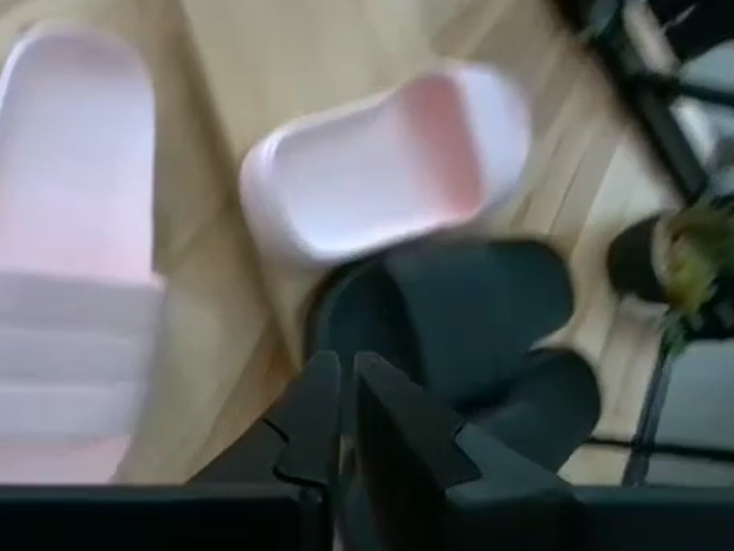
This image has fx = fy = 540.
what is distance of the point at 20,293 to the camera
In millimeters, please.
196 millimeters
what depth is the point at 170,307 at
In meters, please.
0.296 meters
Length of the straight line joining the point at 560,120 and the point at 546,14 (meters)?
0.129 meters
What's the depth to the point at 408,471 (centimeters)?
6.9 centimeters
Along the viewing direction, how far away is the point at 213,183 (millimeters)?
327 millimeters
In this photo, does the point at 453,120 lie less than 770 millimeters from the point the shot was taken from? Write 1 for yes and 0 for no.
1
